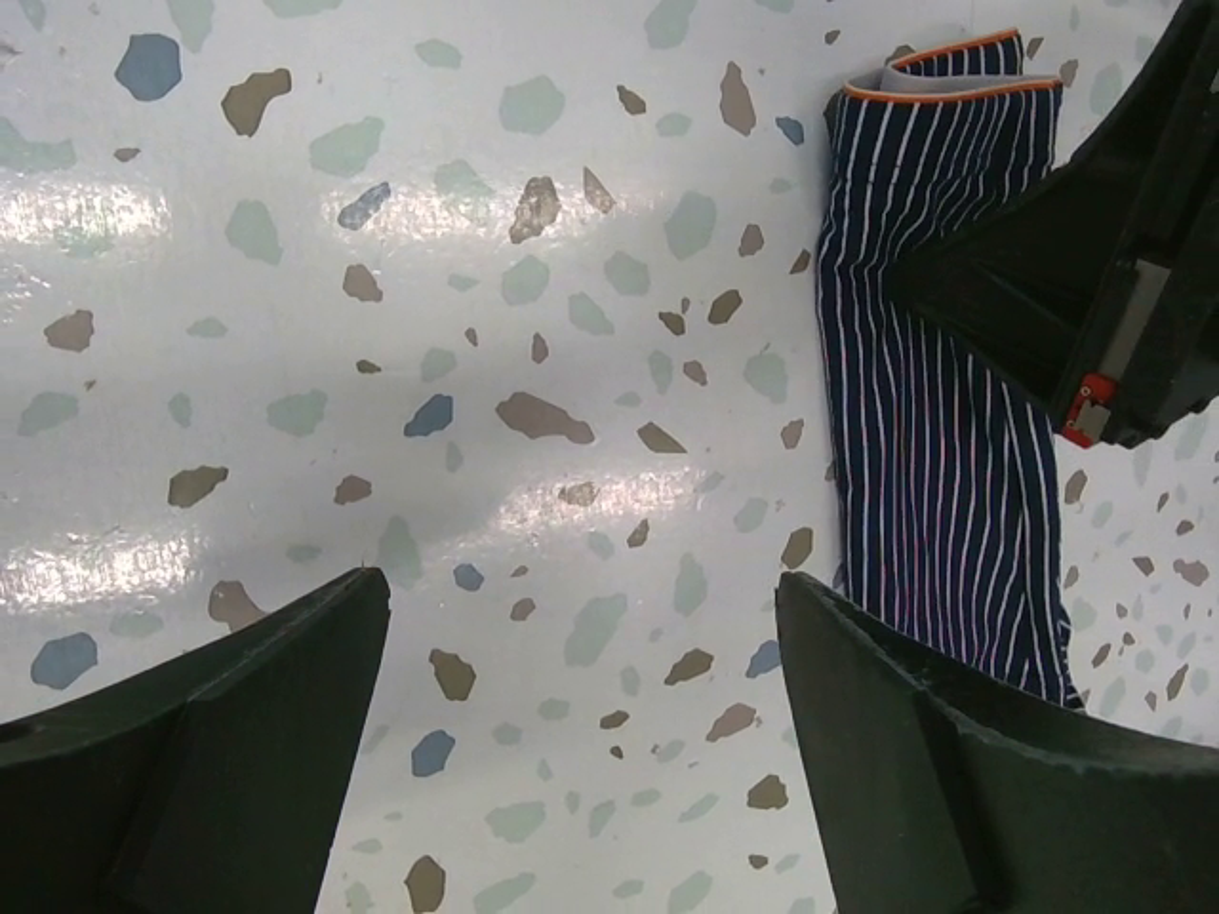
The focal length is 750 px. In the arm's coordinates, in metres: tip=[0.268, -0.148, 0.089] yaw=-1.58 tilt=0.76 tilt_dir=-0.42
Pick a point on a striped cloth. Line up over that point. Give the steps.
Striped cloth: pixel (941, 134)
Going straight down, the gripper lands at: (493, 506)
Gap right in the picture ≈ 0.139 m
Gap up in the picture ≈ 0.114 m
Picture right, in the arm's axes = (cos(yaw), sin(yaw)) = (cos(-1.58), sin(-1.58)) = (-0.009, -1.000)
Picture up, in the arm's axes = (-sin(yaw), cos(yaw)) = (1.000, -0.009)
Move = gap right * picture right + gap up * picture up = 0.139 * (-0.009, -1.000) + 0.114 * (1.000, -0.009) = (0.113, -0.140) m
Target = tip + move = (0.268, -0.148) + (0.113, -0.140) = (0.381, -0.288) m
Distance to move = sqrt(0.113^2 + (-0.140)^2) = 0.180 m
Lined up to begin with (within 0.02 m)? 0.180 >= 0.02, so no
